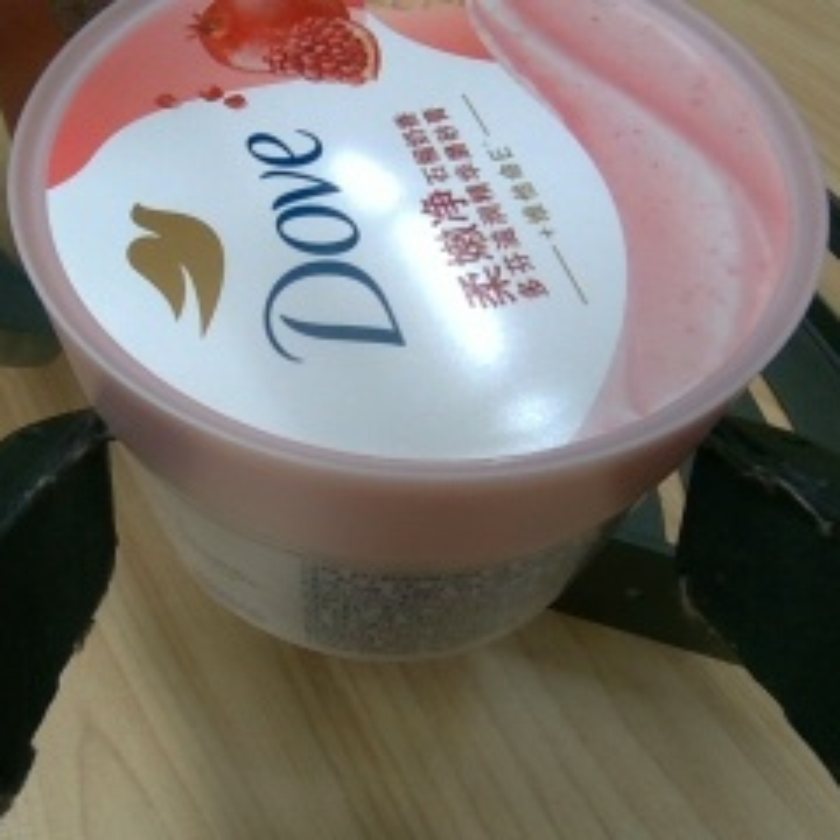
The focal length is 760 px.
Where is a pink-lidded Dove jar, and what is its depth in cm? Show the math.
Location: (421, 232)
Endpoints: (57, 329), (792, 329)
Size in the image = 792 - 57 = 735 px
True size ≈ 6.8 cm
Distance from the camera = focal length × true size / size in the image = 760 × 6.8 / 735 = 7.0 cm
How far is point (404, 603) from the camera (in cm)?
8.3
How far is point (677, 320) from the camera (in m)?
0.07
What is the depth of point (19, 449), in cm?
8.4
